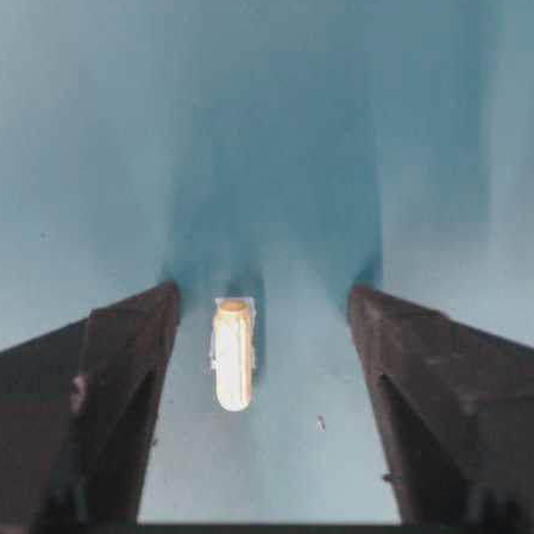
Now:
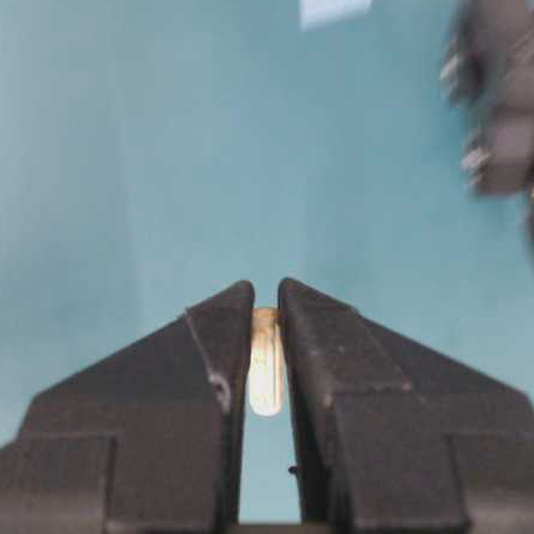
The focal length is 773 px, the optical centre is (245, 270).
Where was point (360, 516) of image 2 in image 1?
on the gripper
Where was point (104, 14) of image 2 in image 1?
out of view
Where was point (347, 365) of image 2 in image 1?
on the gripper
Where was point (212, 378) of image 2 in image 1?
on the gripper
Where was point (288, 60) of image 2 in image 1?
out of view
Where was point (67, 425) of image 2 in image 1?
on the gripper
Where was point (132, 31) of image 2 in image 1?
out of view
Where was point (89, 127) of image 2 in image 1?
out of view
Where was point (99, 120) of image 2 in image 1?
out of view
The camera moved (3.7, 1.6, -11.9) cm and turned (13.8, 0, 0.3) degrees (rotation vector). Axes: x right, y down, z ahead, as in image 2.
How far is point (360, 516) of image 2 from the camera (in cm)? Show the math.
Same point in image 1: it moves with the camera, so can't triangulate
Estimated depth ≈ 7.7 cm
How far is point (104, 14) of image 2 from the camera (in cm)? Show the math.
Same point in image 1: out of view, so can't triangulate
Estimated depth ≈ 26.3 cm
